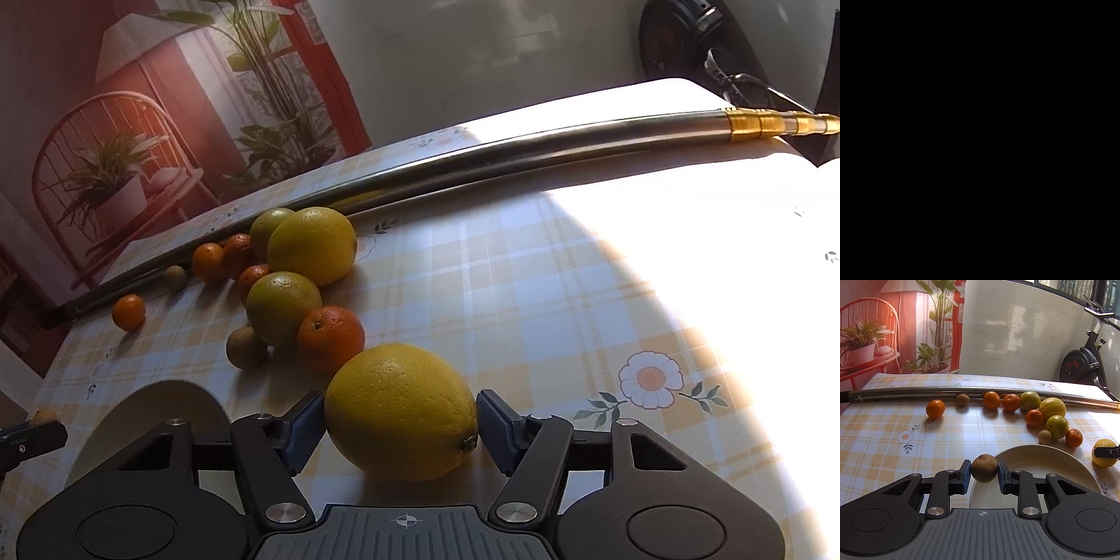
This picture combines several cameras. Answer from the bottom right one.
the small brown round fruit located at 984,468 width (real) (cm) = 2.6
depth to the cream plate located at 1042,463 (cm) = 24.3
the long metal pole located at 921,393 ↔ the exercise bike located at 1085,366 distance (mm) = 1254
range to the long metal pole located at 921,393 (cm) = 34.2
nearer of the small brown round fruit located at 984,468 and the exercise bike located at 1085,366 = small brown round fruit
